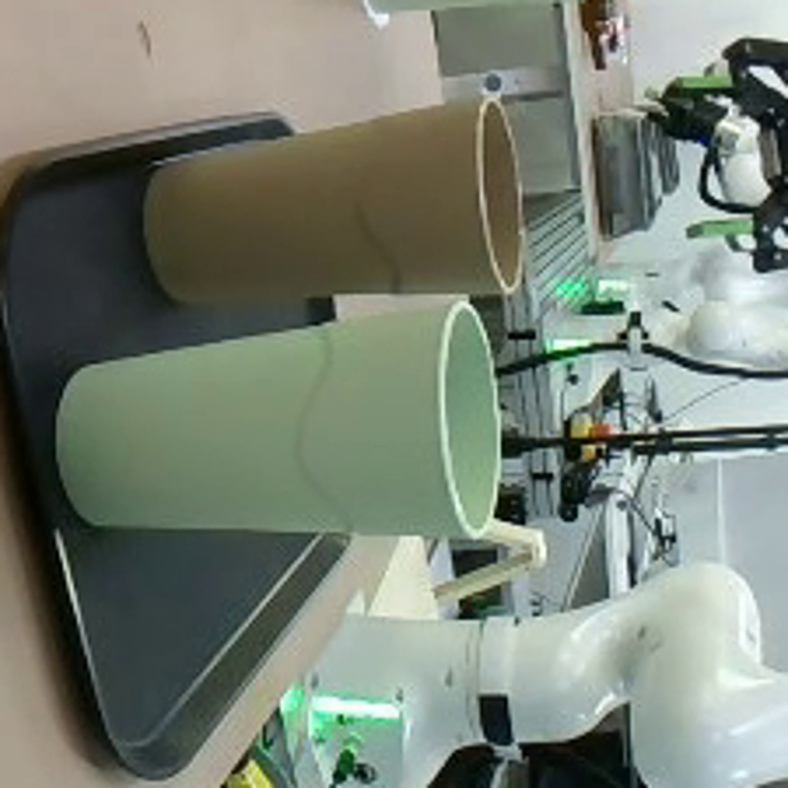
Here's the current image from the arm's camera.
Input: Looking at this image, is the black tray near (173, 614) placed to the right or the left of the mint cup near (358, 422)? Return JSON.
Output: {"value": "left"}
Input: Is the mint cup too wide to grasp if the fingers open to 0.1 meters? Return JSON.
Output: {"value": false}
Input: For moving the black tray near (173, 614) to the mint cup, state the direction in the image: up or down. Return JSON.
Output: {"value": "up"}
